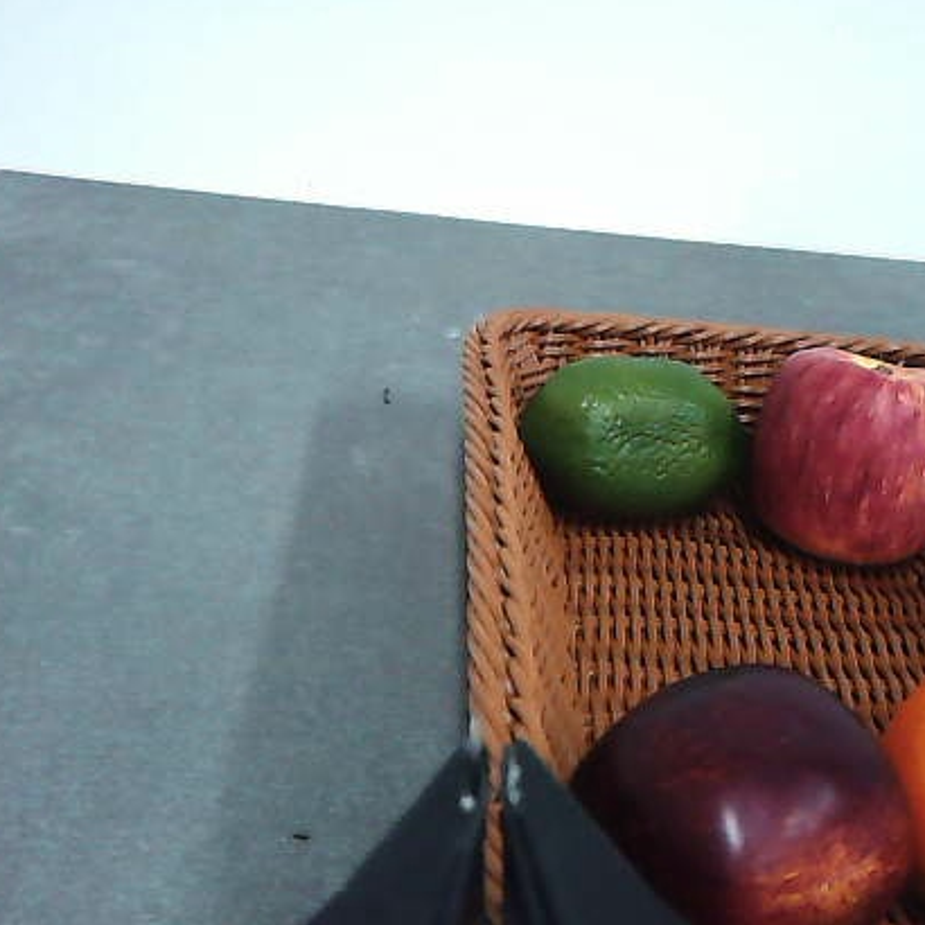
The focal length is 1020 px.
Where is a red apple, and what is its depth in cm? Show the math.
Pixel: (862, 438)
Opposite edges: (837, 560), (881, 362)
Apparent size = sqrt((881 - 837)^2 + (560 - 362)^2) = 203 px
True size: about 6.7 cm
Distance from the camera = focal length * true size / apparent size = 1020 * 6.7 / 203 = 33.7 cm
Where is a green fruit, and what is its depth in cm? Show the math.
Pixel: (632, 438)
Opposite edges: (632, 357), (632, 517)
Apparent size = 517 - 357 = 160 px
True size: about 5.6 cm
Distance from the camera = focal length * true size / apparent size = 1020 * 5.6 / 160 = 35.7 cm
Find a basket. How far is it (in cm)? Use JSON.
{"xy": [592, 614], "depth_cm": 32.8}
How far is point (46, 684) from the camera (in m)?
0.290
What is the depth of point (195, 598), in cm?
33.0
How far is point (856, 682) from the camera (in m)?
0.313
